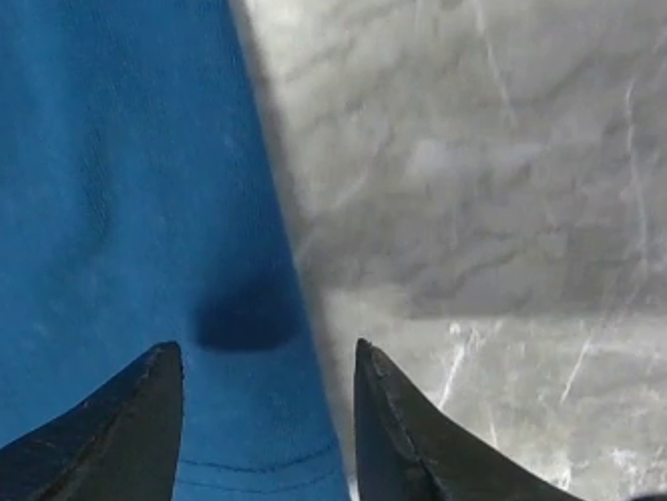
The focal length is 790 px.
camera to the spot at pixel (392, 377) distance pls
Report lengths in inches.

4.9 inches, roughly.

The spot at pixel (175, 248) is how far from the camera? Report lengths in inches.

That's 6.1 inches.

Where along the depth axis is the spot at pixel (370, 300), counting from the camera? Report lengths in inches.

I'd estimate 6.3 inches.

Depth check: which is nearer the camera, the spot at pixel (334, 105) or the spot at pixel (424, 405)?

That would be the spot at pixel (424, 405).

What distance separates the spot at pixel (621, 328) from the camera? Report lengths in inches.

Close to 6.3 inches.

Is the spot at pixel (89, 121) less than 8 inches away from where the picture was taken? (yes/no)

yes

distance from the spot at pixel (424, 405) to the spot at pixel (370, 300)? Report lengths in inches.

About 2.0 inches.

